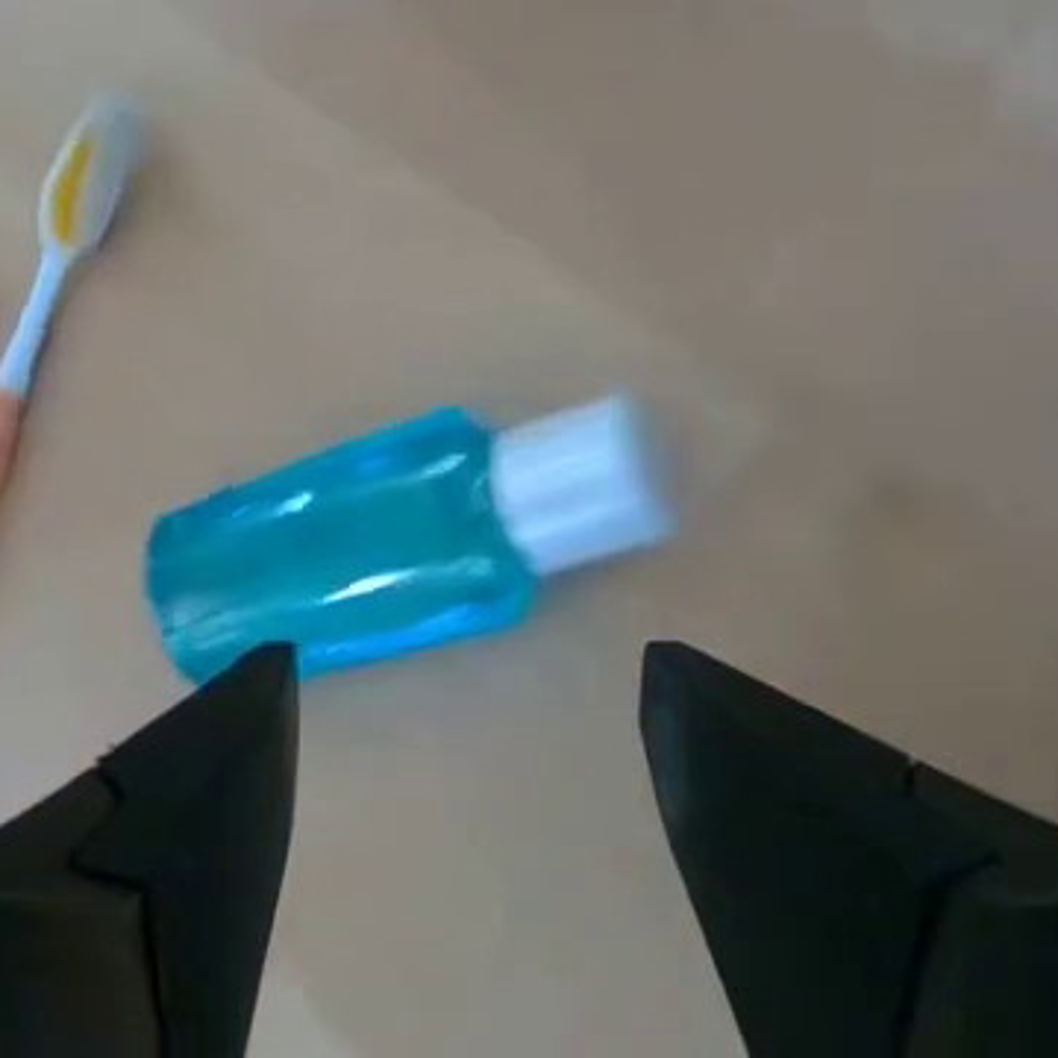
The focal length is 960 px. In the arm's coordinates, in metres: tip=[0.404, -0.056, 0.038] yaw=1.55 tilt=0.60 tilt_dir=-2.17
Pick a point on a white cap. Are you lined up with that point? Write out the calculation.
White cap: at (583, 509)
Where the gripper would land if it went straight down: (610, 625)
Error right in the picture: about 0.002 m
Error up in the picture: about 0.019 m
Picture right, in the arm's axes = (cos(yaw), sin(yaw)) = (cos(1.55), sin(1.55)) = (0.021, 1.000)
Picture up, in the arm's axes = (-sin(yaw), cos(yaw)) = (-1.000, 0.021)
Move = error right * picture right + error up * picture up = 0.002 * (0.021, 1.000) + 0.019 * (-1.000, 0.021) = (-0.019, 0.002) m
Target = tip + move = (0.404, -0.056) + (-0.019, 0.002) = (0.385, -0.054) m
Distance to move = sqrt((-0.019)^2 + 0.002^2) = 0.019 m
Lined up (within 0.02 m)? 0.019 < 0.02, so yes
